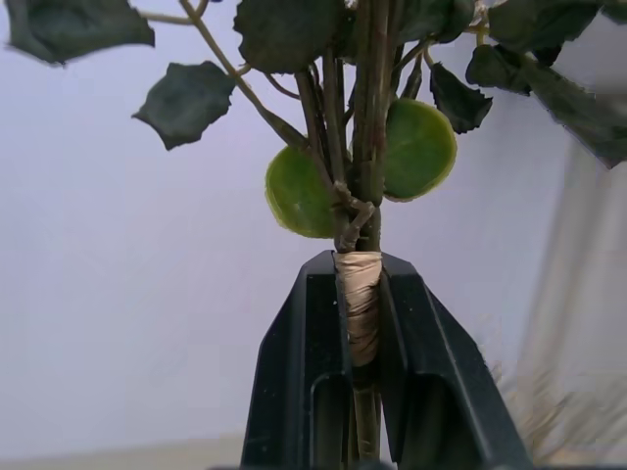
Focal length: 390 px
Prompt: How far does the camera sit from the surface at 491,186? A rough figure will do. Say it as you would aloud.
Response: seventy-nine centimetres

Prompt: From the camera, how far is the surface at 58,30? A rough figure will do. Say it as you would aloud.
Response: eight centimetres

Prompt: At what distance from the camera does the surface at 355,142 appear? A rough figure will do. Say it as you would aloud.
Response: eight centimetres

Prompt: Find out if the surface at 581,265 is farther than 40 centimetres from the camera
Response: yes

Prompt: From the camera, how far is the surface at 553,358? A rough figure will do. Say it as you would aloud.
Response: eighty-four centimetres

